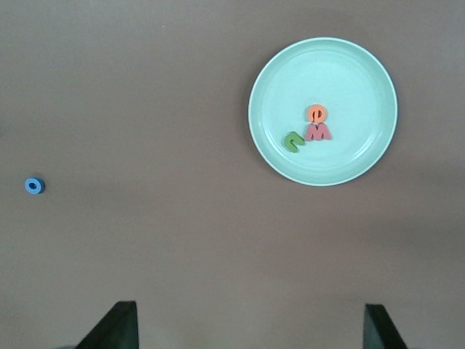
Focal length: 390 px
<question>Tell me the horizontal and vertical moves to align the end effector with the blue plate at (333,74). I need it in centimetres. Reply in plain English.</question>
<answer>Just 8.7 centimeters to the right and 15.0 centimeters up.</answer>
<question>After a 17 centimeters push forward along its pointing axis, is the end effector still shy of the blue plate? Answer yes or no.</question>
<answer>Yes</answer>
